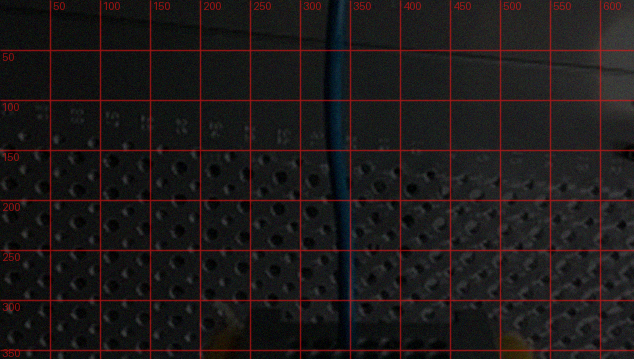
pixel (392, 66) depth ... 17.3in.
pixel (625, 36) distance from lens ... 17.0in.
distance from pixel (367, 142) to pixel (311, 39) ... 2.6in.
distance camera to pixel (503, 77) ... 17.3in.
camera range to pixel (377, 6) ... 17.1in.
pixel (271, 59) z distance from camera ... 17.4in.
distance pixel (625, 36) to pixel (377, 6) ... 5.6in.
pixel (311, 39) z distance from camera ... 17.3in.
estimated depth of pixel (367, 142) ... 17.8in.
